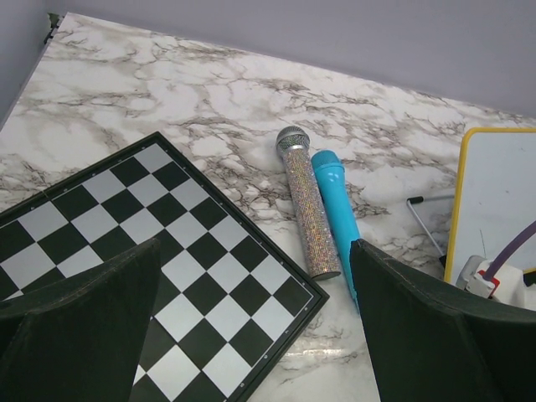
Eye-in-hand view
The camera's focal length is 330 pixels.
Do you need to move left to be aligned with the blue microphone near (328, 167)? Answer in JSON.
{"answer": false}

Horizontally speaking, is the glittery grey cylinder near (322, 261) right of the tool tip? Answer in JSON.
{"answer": true}

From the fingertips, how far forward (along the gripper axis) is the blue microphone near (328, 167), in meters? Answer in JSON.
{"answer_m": 0.260}

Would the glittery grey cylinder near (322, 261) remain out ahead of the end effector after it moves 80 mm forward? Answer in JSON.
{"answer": true}

